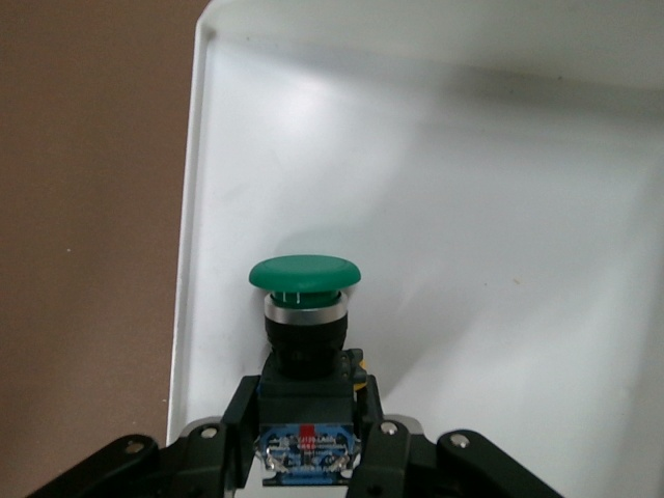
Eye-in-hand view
**Question:** Distance of the green button at (x=303, y=311) from the lens?
**Answer:** 127mm

**Question:** Need the closer of pixel (x=105, y=357) and pixel (x=572, y=292) to the camera.
**Answer:** Pixel (x=572, y=292)

**Question:** Distance from the green button at (x=303, y=311) to pixel (x=546, y=249)?
**Answer:** 107mm

**Question:** Does pixel (x=546, y=249) fall at a range of less than 410mm from the camera? Reply YES or NO.
**Answer:** YES

**Question:** Checking: how far is pixel (x=39, y=258) from my camera right now?
**Answer:** 239mm

**Question:** Could you check which is nearer to the camera, pixel (x=295, y=462) or pixel (x=223, y=338)?
**Answer:** Pixel (x=295, y=462)

